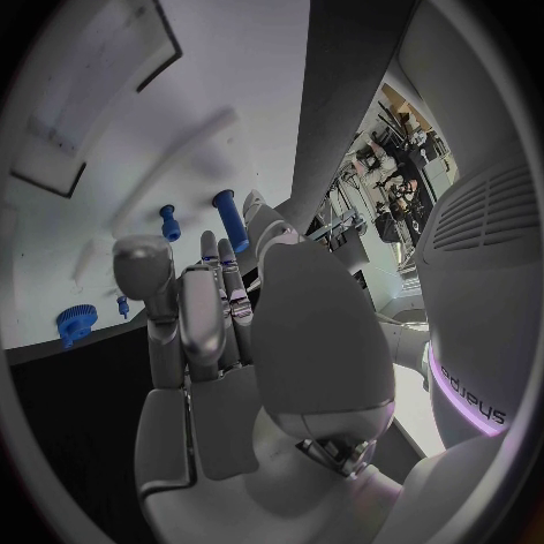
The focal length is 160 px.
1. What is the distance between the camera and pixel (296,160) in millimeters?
Looking through the camera, pixel (296,160) is about 157mm away.
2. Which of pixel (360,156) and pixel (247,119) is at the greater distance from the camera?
Comparing pixel (360,156) with pixel (247,119), the object at greater depth is pixel (360,156).
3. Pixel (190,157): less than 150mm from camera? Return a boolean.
True
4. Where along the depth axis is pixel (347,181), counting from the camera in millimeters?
The scene depth at pixel (347,181) is 2647mm.
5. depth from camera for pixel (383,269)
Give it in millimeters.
The distance between the camera and pixel (383,269) comes out to 2845mm.
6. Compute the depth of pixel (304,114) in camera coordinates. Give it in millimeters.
The depth of pixel (304,114) is 101mm.
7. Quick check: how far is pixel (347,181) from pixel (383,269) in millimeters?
Going straight from pixel (347,181) to pixel (383,269) covers 1651mm.
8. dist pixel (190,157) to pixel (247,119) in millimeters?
The vector from pixel (190,157) to pixel (247,119) has a length of 40mm.
